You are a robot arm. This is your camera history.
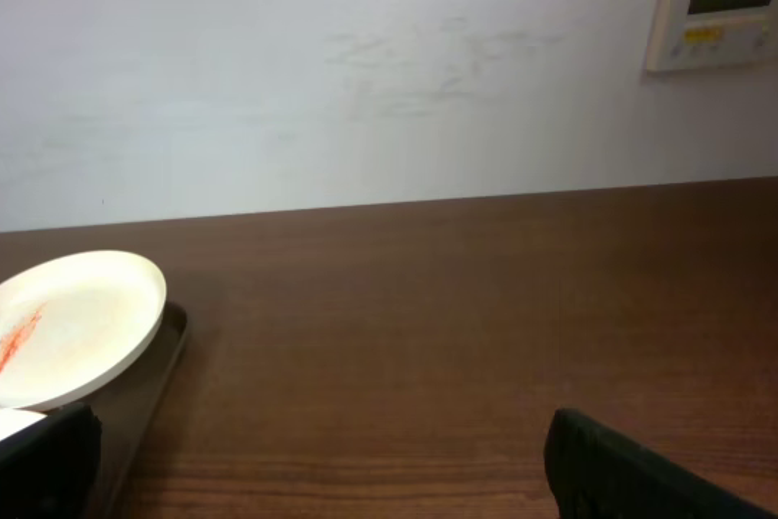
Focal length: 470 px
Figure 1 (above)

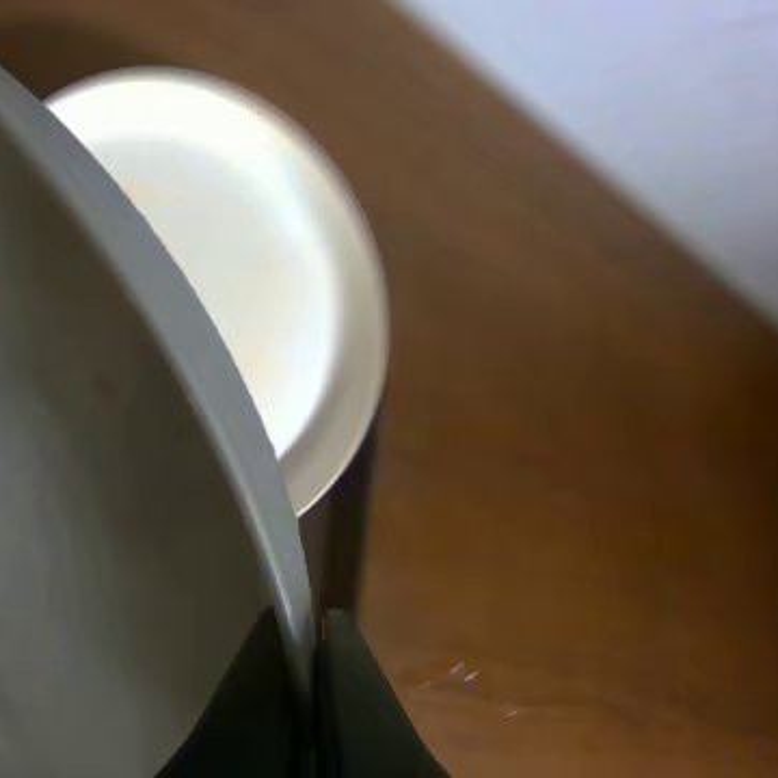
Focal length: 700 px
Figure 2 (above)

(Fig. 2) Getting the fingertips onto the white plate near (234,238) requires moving 33 mm left, 0 mm up and 244 mm forward.
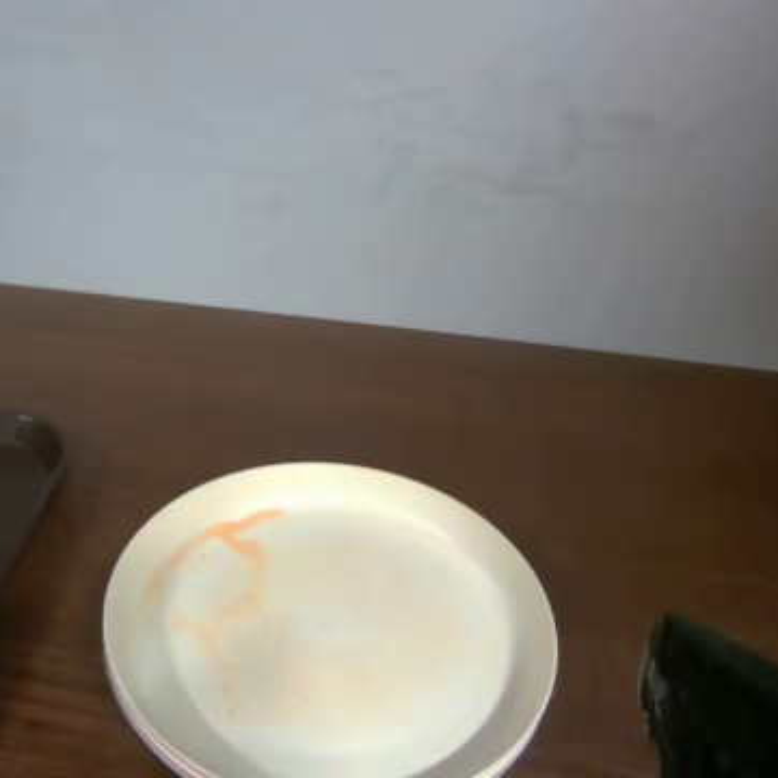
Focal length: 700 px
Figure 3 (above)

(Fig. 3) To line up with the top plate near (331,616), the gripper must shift right.
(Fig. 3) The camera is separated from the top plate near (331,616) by 312 mm.
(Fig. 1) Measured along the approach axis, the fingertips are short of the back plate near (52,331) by 278 mm.
